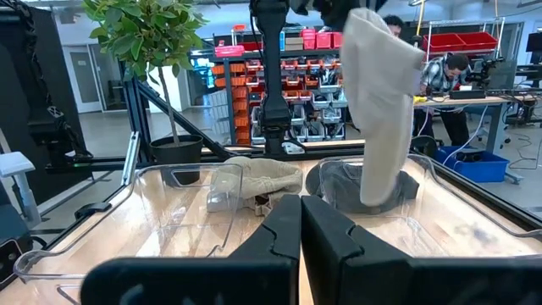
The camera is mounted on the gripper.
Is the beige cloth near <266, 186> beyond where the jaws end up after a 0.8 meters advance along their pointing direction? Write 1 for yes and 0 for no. 0
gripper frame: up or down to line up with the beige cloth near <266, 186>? down
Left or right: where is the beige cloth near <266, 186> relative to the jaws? left
